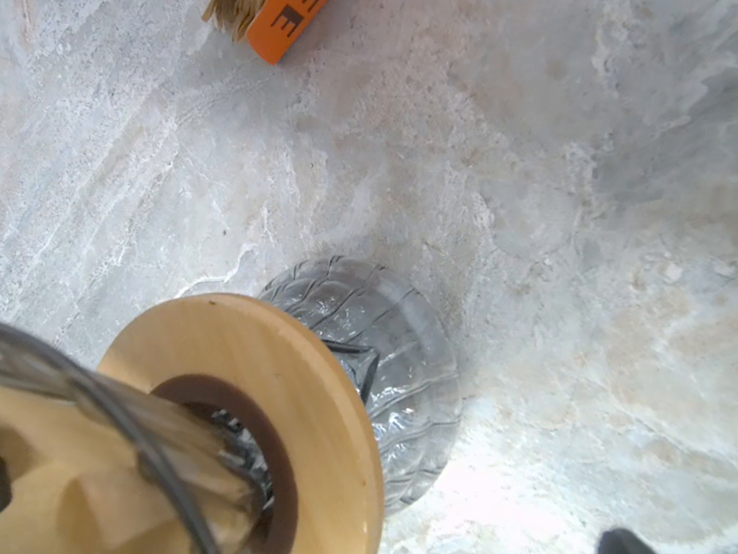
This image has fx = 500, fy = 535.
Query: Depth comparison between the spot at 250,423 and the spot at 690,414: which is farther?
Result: spot at 690,414
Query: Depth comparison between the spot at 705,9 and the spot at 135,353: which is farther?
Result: spot at 705,9
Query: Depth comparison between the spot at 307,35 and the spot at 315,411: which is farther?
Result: spot at 307,35
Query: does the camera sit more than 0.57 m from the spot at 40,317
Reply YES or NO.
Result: NO.
